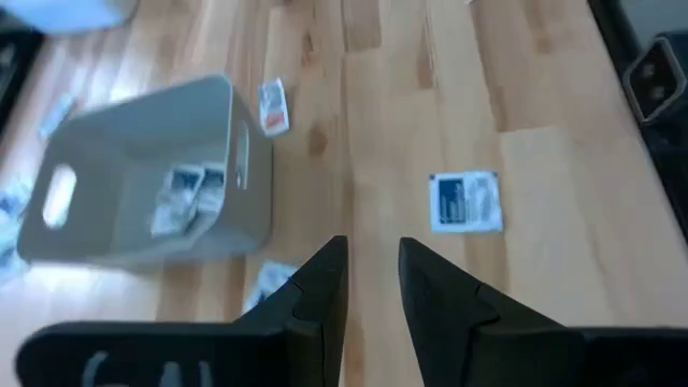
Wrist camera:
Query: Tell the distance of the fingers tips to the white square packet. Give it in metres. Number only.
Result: 0.181
